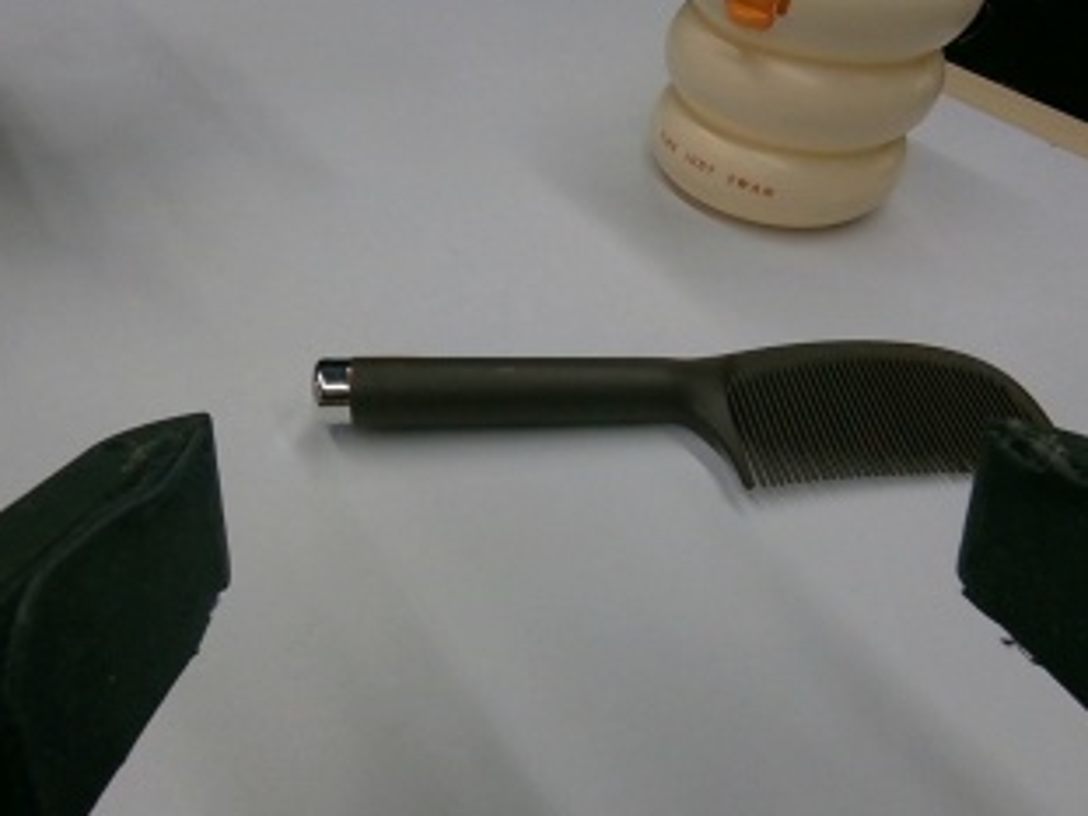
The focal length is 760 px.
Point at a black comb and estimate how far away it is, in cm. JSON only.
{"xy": [834, 408], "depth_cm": 21.8}
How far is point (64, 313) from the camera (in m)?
0.242
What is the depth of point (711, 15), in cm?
26.1
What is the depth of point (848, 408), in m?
0.218
